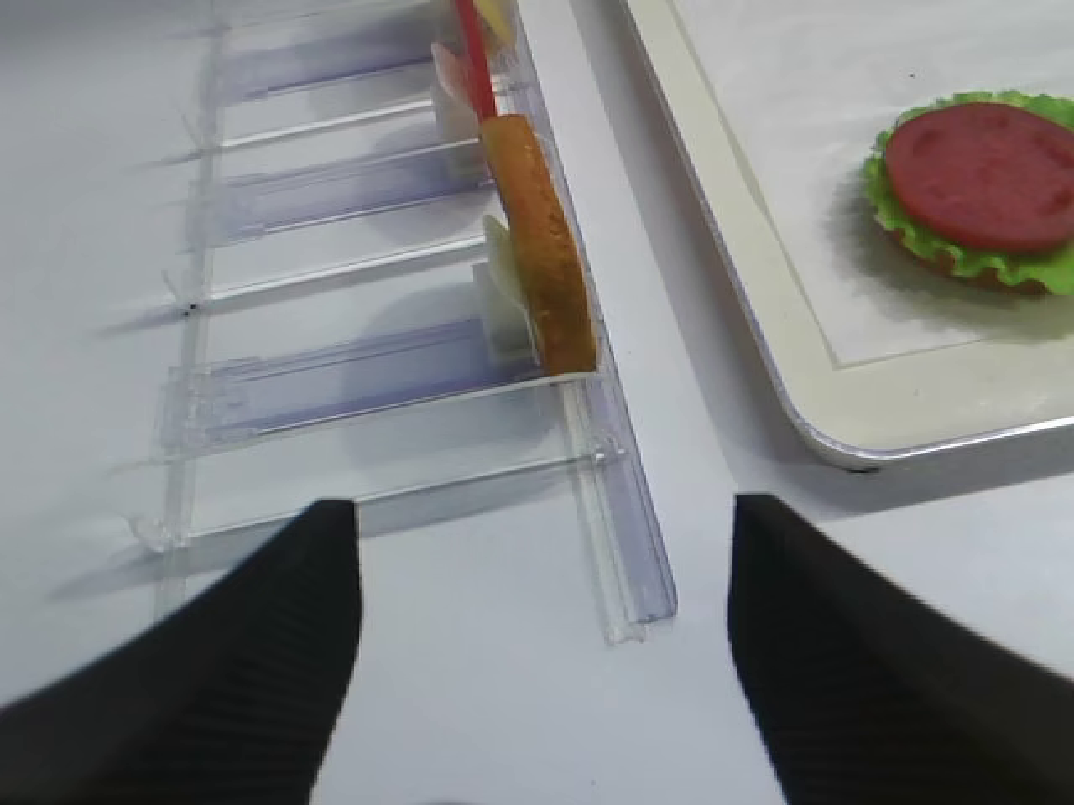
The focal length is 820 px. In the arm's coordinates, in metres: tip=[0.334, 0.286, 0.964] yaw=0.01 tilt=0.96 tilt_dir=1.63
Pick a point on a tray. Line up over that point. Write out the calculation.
Tray: at (881, 411)
Spot straight below the gripper: (579, 740)
Gap right in the picture ~ 0.118 m
Gap up in the picture ~ 0.110 m
Picture right, in the arm's axes = (cos(yaw), sin(yaw)) = (cos(0.01), sin(0.01)) = (1.000, 0.010)
Picture up, in the arm's axes = (-sin(yaw), cos(yaw)) = (-0.010, 1.000)
Move = gap right * picture right + gap up * picture up = 0.118 * (1.000, 0.010) + 0.110 * (-0.010, 1.000) = (0.117, 0.111) m
Goal = tip + move = (0.334, 0.286) + (0.117, 0.111) = (0.451, 0.397) m
Length of the move = sqrt(0.117**2 + 0.111**2) = 0.161 m
Lined up to begin with (within 0.02 m)? 0.161 >= 0.02, so no
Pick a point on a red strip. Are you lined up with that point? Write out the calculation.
Red strip: at (482, 99)
Spot straight below the gripper: (579, 740)
Gap right in the picture ~ -0.030 m
Gap up in the picture ~ 0.242 m
Picture right, in the arm's axes = (cos(yaw), sin(yaw)) = (cos(0.01), sin(0.01)) = (1.000, 0.010)
Picture up, in the arm's axes = (-sin(yaw), cos(yaw)) = (-0.010, 1.000)
Move = gap right * picture right + gap up * picture up = -0.030 * (1.000, 0.010) + 0.242 * (-0.010, 1.000) = (-0.032, 0.242) m
Goal = tip + move = (0.334, 0.286) + (-0.032, 0.242) = (0.302, 0.528) m
Length of the move = sqrt((-0.032)**2 + 0.242**2) = 0.244 m
Lined up (within 0.02 m)? 0.244 >= 0.02, so no
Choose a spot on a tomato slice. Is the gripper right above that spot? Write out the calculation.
Tomato slice: at (982, 171)
Spot straight below the gripper: (579, 740)
Gap right in the picture ~ 0.170 m
Gap up in the picture ~ 0.201 m
Picture right, in the arm's axes = (cos(yaw), sin(yaw)) = (cos(0.01), sin(0.01)) = (1.000, 0.010)
Picture up, in the arm's axes = (-sin(yaw), cos(yaw)) = (-0.010, 1.000)
Move = gap right * picture right + gap up * picture up = 0.170 * (1.000, 0.010) + 0.201 * (-0.010, 1.000) = (0.168, 0.203) m
Goal = tip + move = (0.334, 0.286) + (0.168, 0.203) = (0.502, 0.489) m
Length of the move = sqrt(0.168**2 + 0.203**2) = 0.264 m
Lined up (within 0.02 m)? 0.264 >= 0.02, so no
